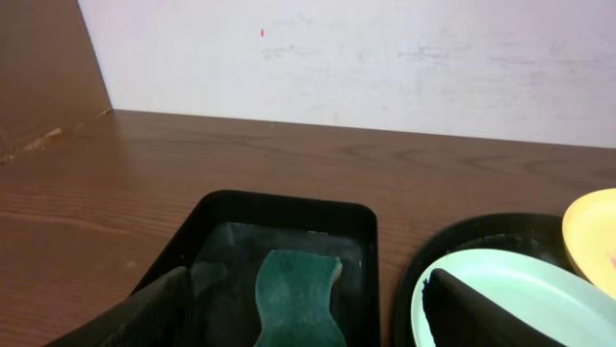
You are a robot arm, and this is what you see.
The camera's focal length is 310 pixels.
- the spot at [580, 319] depth estimate (centimetres): 26
- distance between the spot at [209, 96] and the spot at [15, 57] (centimetres): 30
- depth margin the spot at [90, 88] over the spot at [457, 211] (centimetres): 24
- the spot at [445, 27] vs the spot at [485, 306] nearer: spot at [485, 306]
- depth at the spot at [15, 57] (centimetres): 50
- measured depth of the spot at [209, 96] (centimetres): 64
- the spot at [485, 306] / the spot at [457, 211] distance (centimetres): 36
